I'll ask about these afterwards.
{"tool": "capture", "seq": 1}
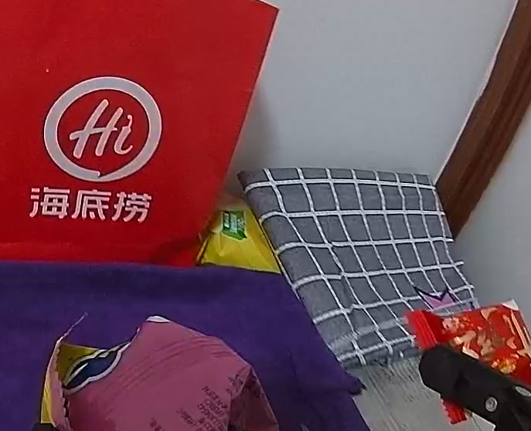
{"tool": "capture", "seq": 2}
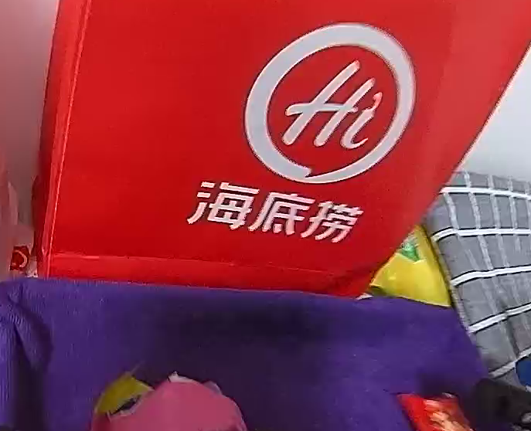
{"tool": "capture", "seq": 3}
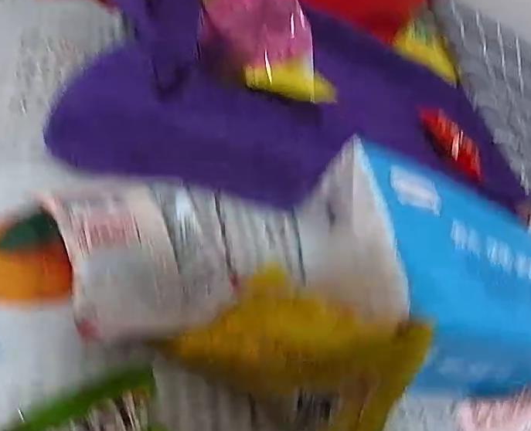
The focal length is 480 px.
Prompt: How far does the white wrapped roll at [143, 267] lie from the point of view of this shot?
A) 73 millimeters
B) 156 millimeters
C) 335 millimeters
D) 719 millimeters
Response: B

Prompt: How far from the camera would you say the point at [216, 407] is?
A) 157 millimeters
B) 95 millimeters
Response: A

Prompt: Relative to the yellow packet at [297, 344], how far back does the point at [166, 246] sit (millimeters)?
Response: 21 millimeters

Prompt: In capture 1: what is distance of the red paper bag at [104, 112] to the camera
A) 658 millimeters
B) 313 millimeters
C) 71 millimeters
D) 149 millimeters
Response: B

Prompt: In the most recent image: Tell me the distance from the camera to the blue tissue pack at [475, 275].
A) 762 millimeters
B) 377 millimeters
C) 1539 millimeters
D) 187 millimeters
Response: D

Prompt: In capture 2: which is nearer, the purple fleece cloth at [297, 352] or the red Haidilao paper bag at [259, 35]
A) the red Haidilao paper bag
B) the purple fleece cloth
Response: A

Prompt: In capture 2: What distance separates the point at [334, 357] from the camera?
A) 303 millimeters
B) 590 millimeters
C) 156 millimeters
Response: A

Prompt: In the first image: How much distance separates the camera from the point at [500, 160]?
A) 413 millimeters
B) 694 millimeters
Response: B

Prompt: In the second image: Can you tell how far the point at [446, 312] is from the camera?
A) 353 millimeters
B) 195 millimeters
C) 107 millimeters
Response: A

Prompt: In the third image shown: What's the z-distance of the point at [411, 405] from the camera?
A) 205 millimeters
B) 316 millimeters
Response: A

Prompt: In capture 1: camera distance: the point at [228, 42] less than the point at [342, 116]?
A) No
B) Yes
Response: B

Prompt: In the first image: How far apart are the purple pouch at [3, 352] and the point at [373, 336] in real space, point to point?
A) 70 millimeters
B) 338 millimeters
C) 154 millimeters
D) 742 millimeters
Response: B

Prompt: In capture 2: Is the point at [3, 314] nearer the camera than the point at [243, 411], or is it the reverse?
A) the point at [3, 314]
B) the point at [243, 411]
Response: A

